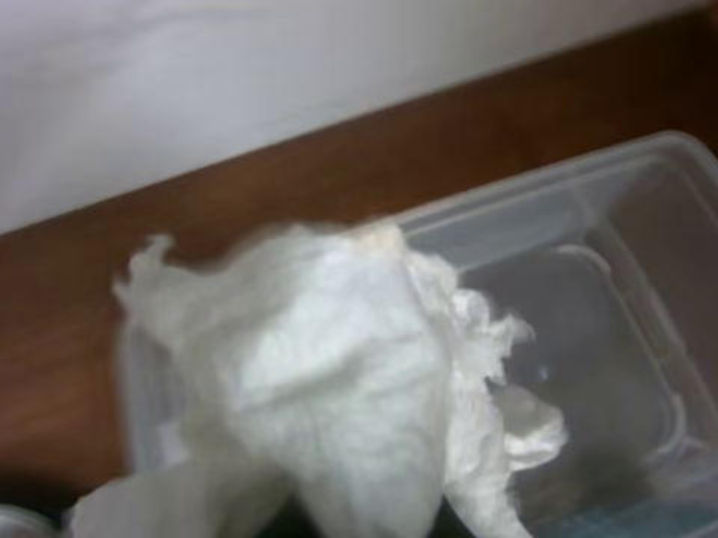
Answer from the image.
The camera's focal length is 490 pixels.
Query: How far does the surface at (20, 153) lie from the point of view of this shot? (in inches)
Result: 11.6 inches
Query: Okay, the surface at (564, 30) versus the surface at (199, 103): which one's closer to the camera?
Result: the surface at (199, 103)
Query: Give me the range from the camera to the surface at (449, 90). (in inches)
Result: 15.7 inches
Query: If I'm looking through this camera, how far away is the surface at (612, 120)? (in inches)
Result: 15.4 inches
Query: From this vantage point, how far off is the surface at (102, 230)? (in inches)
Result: 14.0 inches
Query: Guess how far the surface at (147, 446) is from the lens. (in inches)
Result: 8.6 inches
